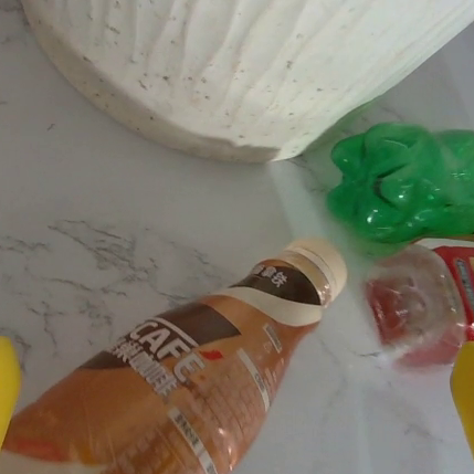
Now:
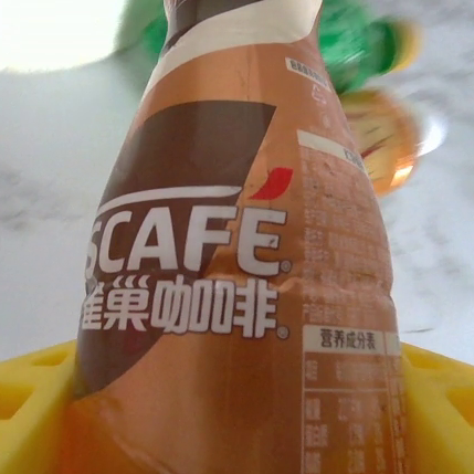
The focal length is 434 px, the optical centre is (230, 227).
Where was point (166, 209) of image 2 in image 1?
moved
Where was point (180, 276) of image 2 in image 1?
moved
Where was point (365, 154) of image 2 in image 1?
out of view
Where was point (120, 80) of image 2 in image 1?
[297, 182]
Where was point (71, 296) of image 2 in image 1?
hidden
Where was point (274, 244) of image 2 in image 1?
moved
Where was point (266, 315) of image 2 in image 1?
moved
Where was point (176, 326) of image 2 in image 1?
moved
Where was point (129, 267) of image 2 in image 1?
moved
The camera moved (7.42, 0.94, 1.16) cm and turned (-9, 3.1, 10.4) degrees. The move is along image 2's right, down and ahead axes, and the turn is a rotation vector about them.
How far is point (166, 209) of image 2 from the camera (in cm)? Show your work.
Match in image 1: it moved, so can't triangulate
Estimated depth: about 6.2 cm
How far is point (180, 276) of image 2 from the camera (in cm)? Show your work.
Match in image 1: it moved, so can't triangulate
Estimated depth: about 5.9 cm
